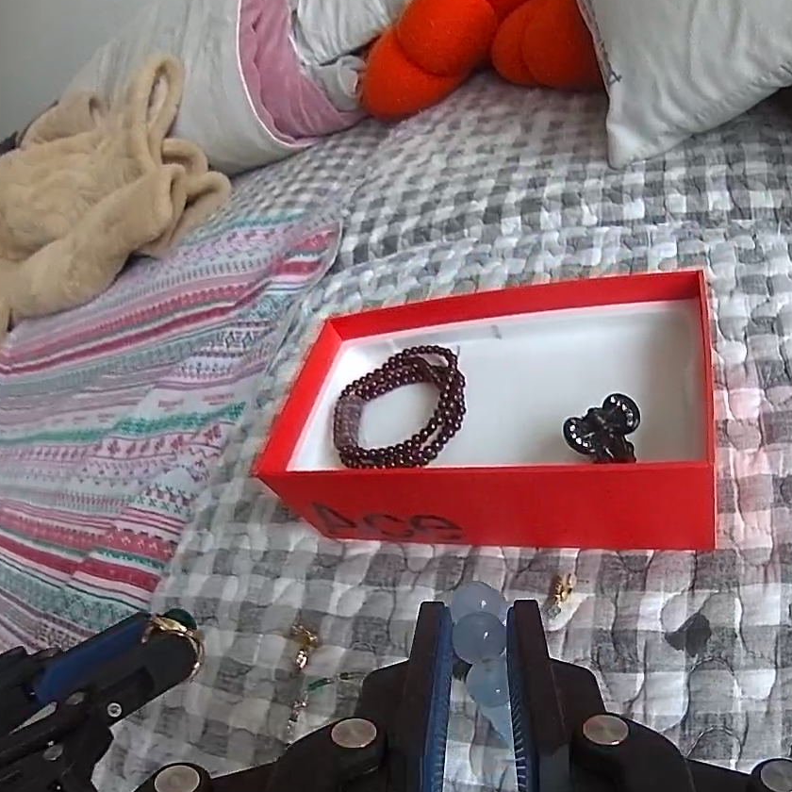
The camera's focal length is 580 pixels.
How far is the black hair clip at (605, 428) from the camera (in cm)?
19.6
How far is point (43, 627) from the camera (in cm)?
37.3
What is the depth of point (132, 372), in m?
0.607
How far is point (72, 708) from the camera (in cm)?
13.5
